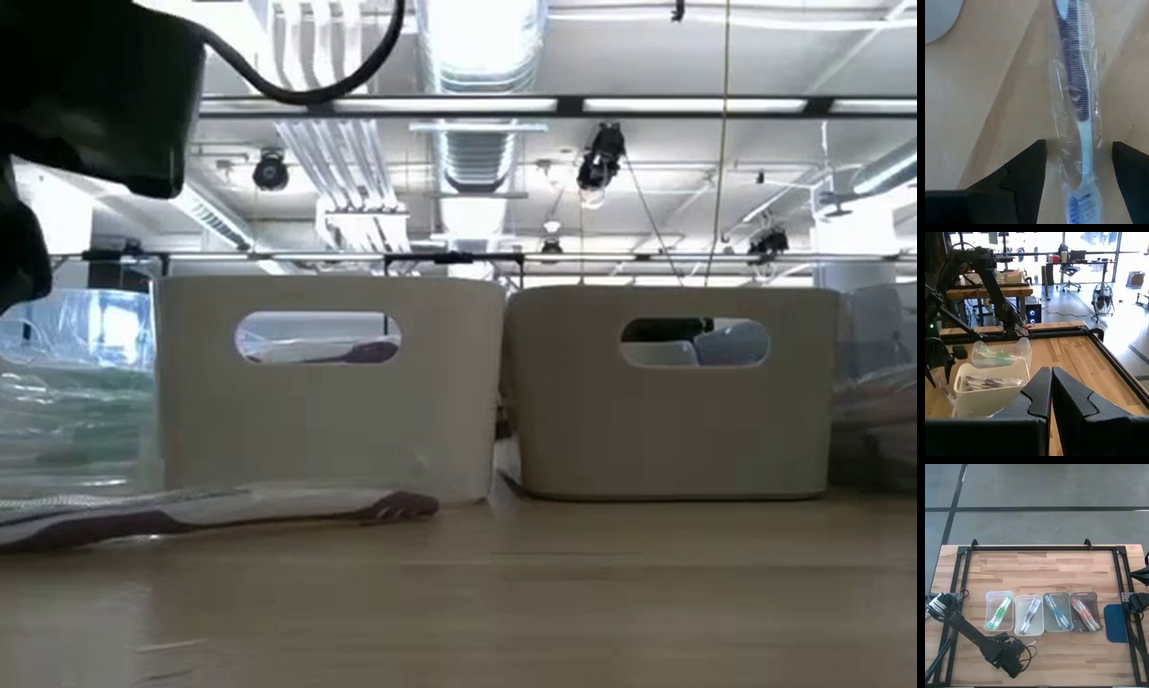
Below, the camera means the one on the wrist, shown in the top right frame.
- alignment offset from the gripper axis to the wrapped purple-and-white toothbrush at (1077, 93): 0.2 cm to the left / 3.0 cm up.
